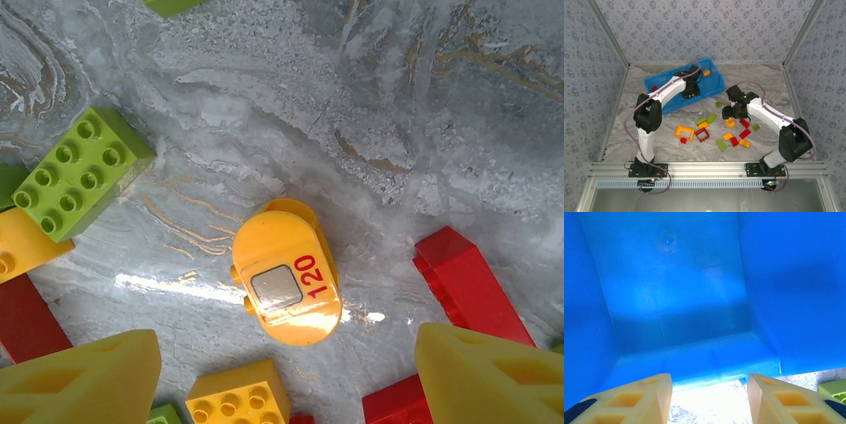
more distant: the spot at pixel <139, 341> or the red brick at pixel <472, 288> ... the red brick at pixel <472, 288>
lens-to-green brick at pixel <79, 173> distance ... 160 millimetres
depth reading for the yellow brick at pixel <238, 398> ... 178 millimetres
the spot at pixel <537, 59> distance from viewpoint ... 148 millimetres
camera-to-spot at pixel <295, 279> distance ... 147 millimetres
